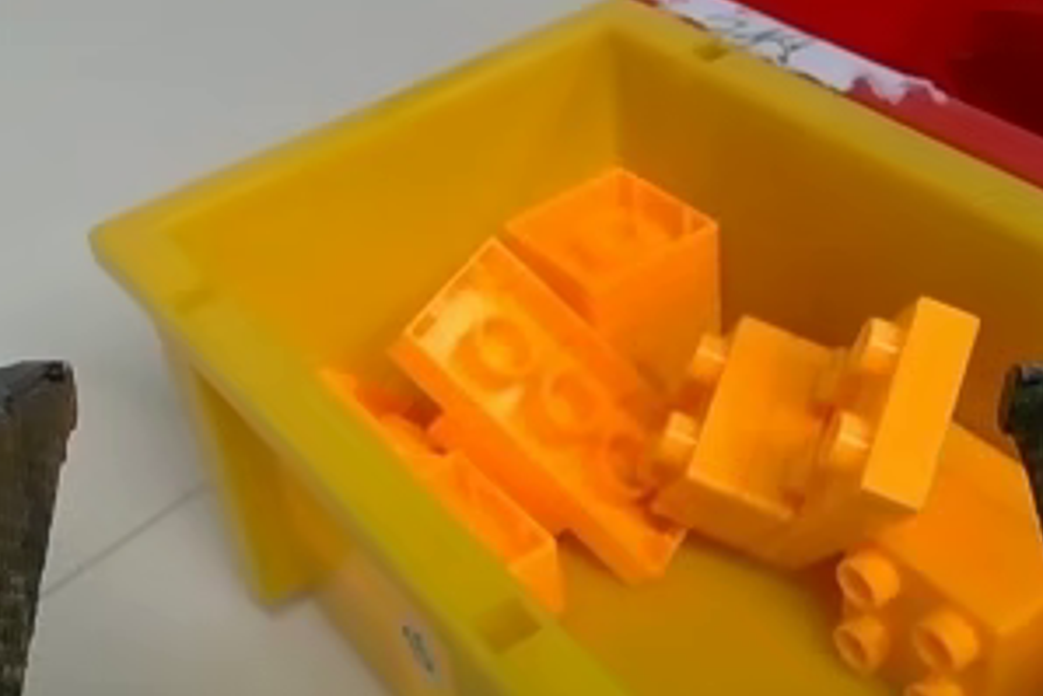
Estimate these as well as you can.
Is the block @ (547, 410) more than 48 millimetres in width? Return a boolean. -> false
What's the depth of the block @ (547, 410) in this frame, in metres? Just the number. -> 0.249
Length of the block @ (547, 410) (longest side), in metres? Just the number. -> 0.061
